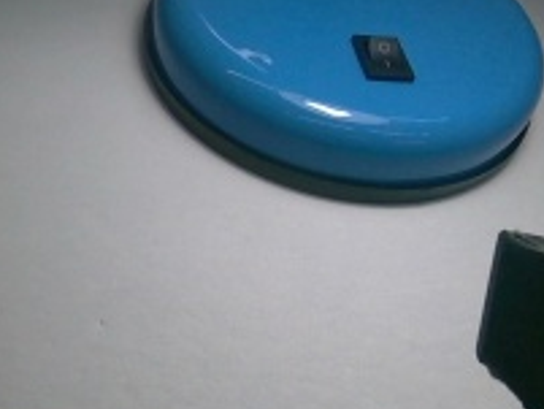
How much distance separates the camera from the spot at pixel x=331, y=31, in mm? -> 201mm
If you measured from the camera, would the spot at pixel x=450, y=204 or the spot at pixel x=304, y=404 be closer? -> the spot at pixel x=304, y=404
Say how far the spot at pixel x=450, y=204 is from the black rocker switch located at x=382, y=55. Give it in mm. -> 51mm
Between the black rocker switch located at x=382, y=55 and the spot at pixel x=71, y=215, which is nearer the lens? -> the spot at pixel x=71, y=215
What's the distance to the spot at pixel x=142, y=285 from the camera position, in mm? -> 151mm
